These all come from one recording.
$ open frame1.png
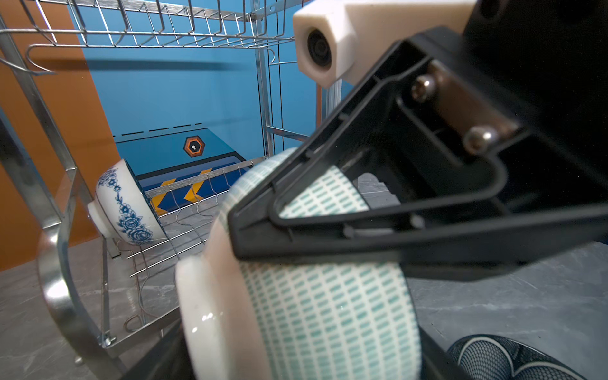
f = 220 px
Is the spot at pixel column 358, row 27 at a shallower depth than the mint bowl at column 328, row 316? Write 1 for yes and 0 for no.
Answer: 0
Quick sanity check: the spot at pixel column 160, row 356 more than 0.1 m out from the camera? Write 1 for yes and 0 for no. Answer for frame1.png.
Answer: 0
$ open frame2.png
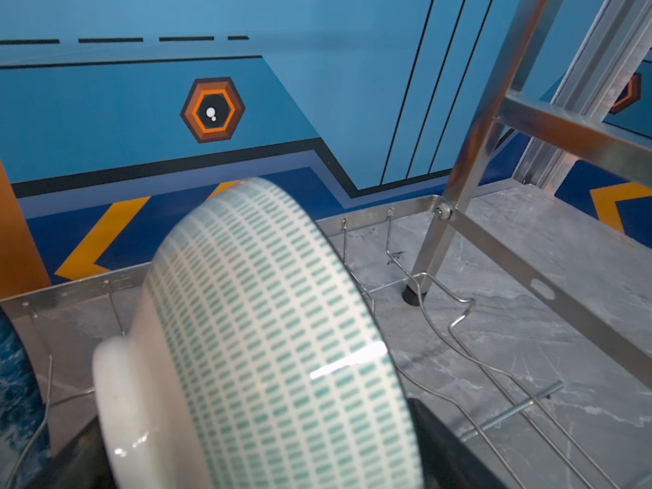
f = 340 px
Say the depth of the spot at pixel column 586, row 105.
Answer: About 0.460 m.
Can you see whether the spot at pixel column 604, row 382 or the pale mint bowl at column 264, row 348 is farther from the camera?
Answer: The spot at pixel column 604, row 382.
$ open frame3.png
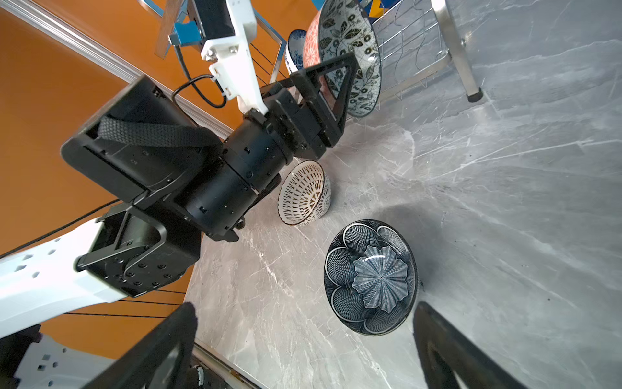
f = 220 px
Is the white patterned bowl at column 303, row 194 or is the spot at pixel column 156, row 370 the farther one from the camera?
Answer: The white patterned bowl at column 303, row 194.
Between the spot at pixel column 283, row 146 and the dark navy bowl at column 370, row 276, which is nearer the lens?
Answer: The spot at pixel column 283, row 146.
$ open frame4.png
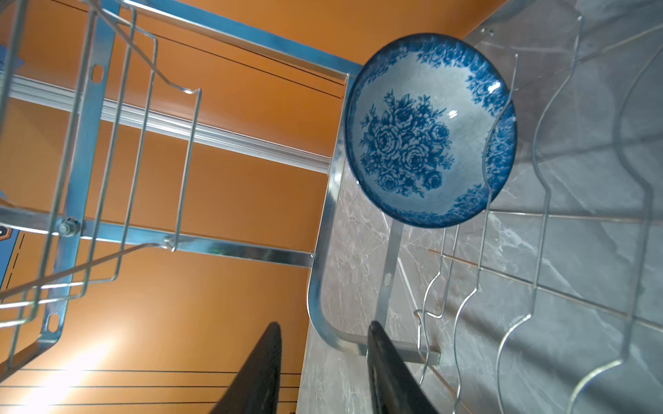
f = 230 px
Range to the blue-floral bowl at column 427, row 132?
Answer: About 0.191 m.
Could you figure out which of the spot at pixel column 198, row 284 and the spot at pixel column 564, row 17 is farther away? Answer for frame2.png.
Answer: The spot at pixel column 564, row 17.
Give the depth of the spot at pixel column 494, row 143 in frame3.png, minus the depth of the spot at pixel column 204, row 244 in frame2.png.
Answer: 0.182 m.
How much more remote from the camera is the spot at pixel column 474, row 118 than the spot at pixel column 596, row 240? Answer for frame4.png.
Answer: About 0.038 m.
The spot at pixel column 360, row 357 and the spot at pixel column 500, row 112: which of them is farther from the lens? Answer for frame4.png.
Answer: The spot at pixel column 360, row 357.
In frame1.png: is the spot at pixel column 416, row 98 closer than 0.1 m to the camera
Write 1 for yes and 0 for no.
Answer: 1
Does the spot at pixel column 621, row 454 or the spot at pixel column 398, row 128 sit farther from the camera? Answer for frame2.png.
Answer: The spot at pixel column 398, row 128.
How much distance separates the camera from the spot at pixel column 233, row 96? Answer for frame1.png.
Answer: About 0.515 m.
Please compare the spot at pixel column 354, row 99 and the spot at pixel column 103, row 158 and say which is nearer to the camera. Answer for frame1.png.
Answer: The spot at pixel column 354, row 99.
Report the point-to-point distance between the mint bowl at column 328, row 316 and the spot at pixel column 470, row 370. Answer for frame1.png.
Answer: About 0.196 m.
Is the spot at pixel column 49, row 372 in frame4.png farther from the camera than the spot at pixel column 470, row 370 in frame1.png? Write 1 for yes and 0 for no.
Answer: 1
